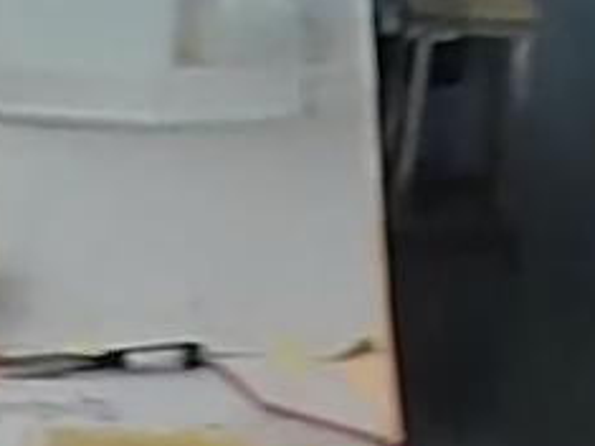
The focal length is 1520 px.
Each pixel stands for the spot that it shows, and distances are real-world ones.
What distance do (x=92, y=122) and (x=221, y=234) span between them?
8.11 inches

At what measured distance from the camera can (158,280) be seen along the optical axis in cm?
131.6

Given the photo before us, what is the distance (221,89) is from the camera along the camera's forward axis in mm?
1140

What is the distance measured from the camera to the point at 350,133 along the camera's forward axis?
4.399ft

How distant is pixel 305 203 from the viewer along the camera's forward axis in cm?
135.7

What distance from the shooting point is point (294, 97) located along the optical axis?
123.1cm

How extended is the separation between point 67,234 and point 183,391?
1.599 ft

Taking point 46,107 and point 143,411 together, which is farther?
point 46,107

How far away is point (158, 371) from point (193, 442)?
16.8cm

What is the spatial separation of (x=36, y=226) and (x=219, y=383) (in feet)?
1.609

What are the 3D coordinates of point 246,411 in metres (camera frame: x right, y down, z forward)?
(-0.025, 0.091, 0.740)

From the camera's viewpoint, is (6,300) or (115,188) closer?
(6,300)

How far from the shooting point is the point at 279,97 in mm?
1211

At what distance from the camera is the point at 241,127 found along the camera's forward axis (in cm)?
120.3

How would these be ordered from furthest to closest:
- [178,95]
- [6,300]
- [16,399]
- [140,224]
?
[140,224], [178,95], [6,300], [16,399]

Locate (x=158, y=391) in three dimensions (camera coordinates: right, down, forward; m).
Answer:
(-0.070, 0.085, 0.771)

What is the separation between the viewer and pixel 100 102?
114.9 cm

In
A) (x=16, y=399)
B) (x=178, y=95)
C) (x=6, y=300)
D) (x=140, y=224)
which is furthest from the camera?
(x=140, y=224)

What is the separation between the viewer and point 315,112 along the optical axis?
1.274m

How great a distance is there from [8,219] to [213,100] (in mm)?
199

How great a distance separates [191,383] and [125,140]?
411 millimetres

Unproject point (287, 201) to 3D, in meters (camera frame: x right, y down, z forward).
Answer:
(-0.009, -0.019, 1.336)

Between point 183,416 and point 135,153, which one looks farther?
point 135,153
